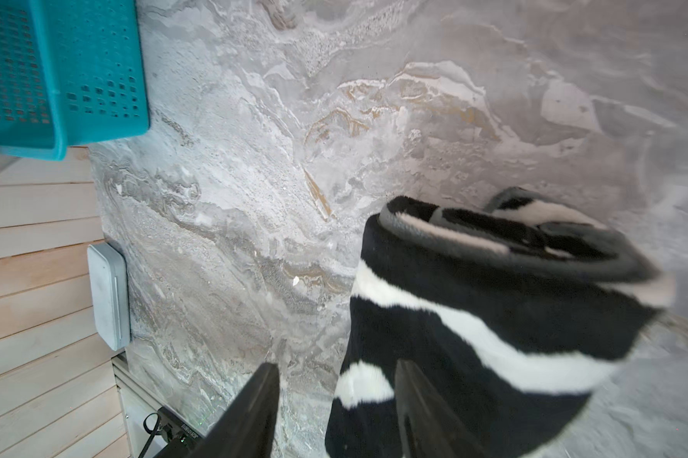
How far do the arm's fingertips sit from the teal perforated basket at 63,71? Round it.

approx. 40 centimetres

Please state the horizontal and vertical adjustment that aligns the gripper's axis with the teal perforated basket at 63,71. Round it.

left by 29 centimetres; up by 10 centimetres

